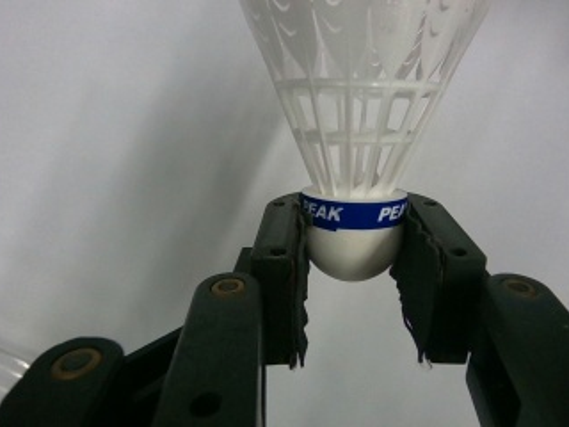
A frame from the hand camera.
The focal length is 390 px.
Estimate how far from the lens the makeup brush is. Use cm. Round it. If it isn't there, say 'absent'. absent
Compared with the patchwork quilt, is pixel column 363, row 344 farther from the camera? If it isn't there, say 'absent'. absent
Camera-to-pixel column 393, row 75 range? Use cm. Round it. 7 cm
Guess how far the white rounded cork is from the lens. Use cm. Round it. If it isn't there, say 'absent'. 9 cm
